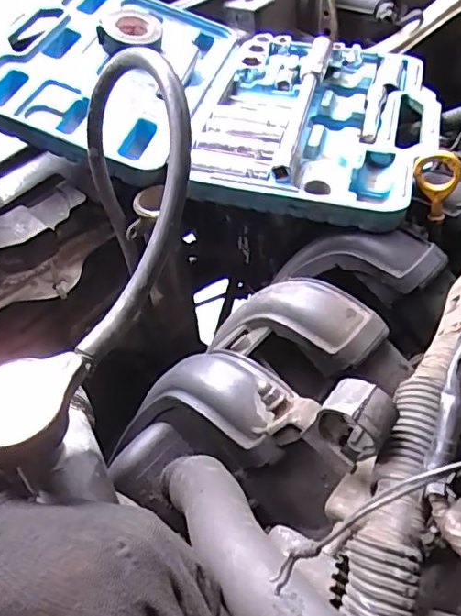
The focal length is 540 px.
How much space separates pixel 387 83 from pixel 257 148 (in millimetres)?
159

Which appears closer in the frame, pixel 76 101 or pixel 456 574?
pixel 456 574

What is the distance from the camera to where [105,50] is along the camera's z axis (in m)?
0.49

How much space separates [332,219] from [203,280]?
177 mm

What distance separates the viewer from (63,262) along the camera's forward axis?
17.11 inches

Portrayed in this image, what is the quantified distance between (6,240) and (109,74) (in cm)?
15.4

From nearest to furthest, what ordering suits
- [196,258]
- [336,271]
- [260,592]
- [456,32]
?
[260,592], [336,271], [196,258], [456,32]

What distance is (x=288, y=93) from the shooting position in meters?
0.50

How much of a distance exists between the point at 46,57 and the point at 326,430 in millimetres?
399

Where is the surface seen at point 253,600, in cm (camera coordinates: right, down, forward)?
(0.8, 11.1, 21.8)

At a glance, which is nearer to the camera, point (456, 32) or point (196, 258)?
point (196, 258)

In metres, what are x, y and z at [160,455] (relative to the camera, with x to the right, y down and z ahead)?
(-0.045, 0.093, 0.351)

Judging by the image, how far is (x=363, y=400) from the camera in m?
0.25

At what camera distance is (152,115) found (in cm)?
45.6

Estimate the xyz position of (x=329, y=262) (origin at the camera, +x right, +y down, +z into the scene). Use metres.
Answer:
(0.074, -0.035, 0.413)

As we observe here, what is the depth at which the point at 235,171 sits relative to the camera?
41.0cm

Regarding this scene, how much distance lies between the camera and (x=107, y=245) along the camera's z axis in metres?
0.46

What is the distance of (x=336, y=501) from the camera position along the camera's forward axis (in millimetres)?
279

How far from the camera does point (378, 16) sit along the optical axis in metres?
0.60

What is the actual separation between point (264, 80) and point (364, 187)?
163mm

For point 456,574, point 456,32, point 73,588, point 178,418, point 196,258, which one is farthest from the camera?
point 456,32

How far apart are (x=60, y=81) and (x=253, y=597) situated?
1.369 ft
